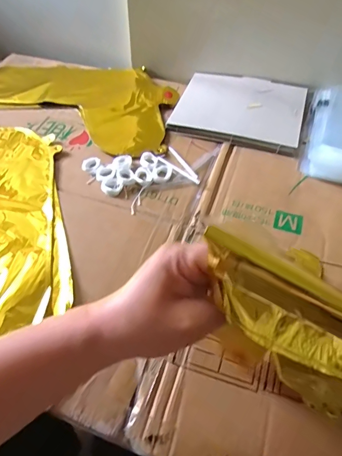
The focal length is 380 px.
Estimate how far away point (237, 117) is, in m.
0.591
